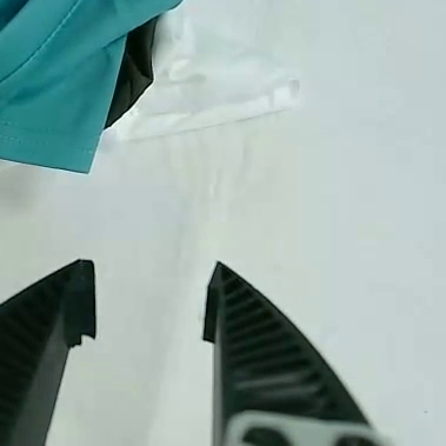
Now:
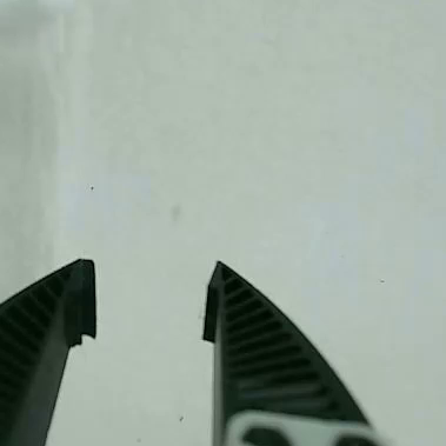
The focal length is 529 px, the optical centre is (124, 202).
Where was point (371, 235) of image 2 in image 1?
[419, 364]
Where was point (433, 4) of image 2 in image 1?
out of view
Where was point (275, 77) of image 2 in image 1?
[358, 234]
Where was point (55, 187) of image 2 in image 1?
[189, 292]
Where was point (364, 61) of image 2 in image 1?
[422, 232]
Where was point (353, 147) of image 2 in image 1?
[410, 293]
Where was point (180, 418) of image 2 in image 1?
out of view
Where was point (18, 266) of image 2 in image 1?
[152, 349]
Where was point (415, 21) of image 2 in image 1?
out of view
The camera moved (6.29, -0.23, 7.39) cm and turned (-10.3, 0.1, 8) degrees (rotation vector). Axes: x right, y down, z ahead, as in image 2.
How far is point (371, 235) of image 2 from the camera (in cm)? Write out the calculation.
Match in image 1: (419, 364)
Lens distortion: small
Corrected for the turn = (419, 364) rotated by (10.3, -0.1, -8) degrees = (421, 224)
Shift in x = 421 - 371 = 50 px
Pixels from centre = 421 - 124 = 297 px
Depth = (focal length * move right - pixels from centre * move ahead) / shift = (529 * 6.29 - 297 * 7.39) / 50 = (3327.41 - 2194.83) / 50 = 1132.58 / 50 = 22.7 cm
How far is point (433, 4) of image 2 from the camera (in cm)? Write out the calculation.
Match in image 1: out of view, so can't triangulate
Depth ≈ 21.1 cm
